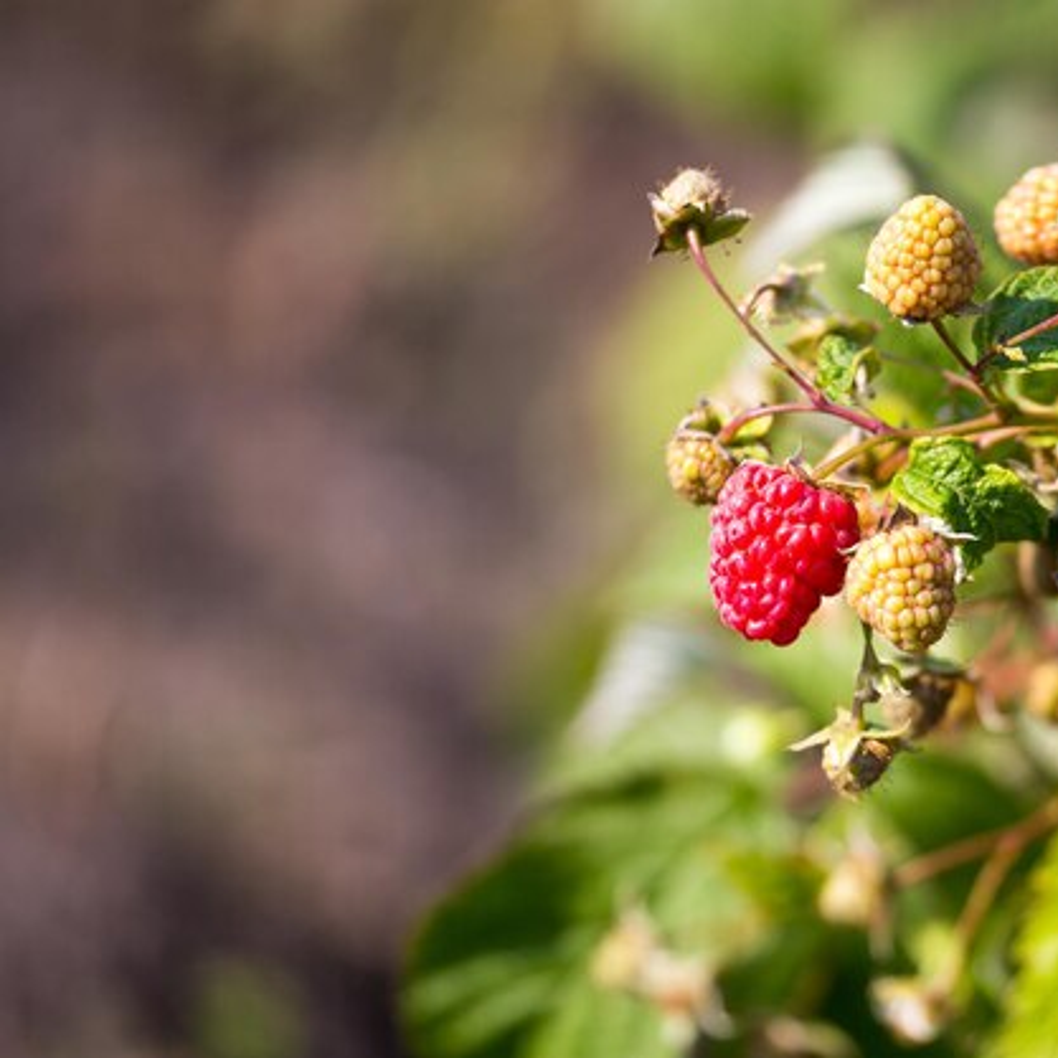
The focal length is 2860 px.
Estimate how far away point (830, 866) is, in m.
0.487
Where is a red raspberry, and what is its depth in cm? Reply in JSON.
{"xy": [777, 551], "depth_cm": 36.0}
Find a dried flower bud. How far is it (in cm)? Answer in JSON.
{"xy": [693, 211], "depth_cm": 37.8}
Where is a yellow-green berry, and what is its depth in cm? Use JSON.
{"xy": [924, 262], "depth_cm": 35.8}
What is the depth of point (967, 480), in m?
0.359
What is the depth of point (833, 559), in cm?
36.6
